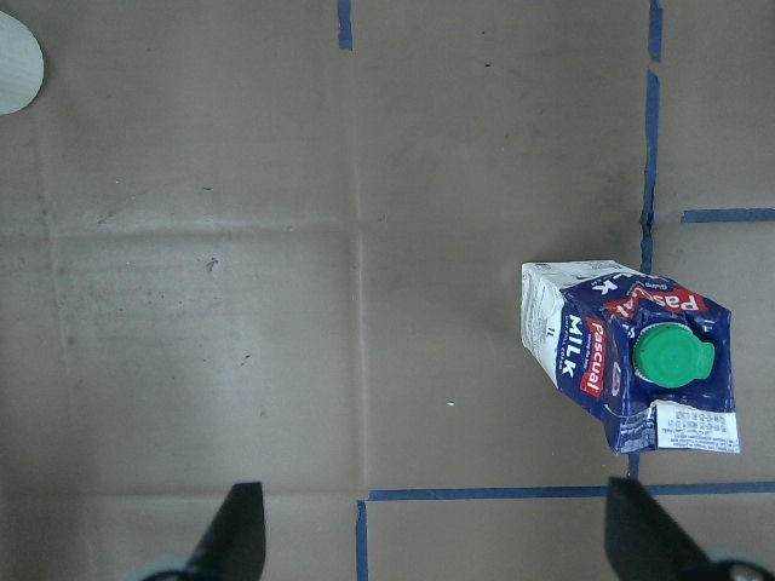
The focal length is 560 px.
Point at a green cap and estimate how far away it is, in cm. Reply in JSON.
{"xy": [671, 357], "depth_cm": 27.4}
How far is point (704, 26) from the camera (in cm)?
42.0
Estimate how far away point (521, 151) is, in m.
0.439
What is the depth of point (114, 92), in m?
0.434
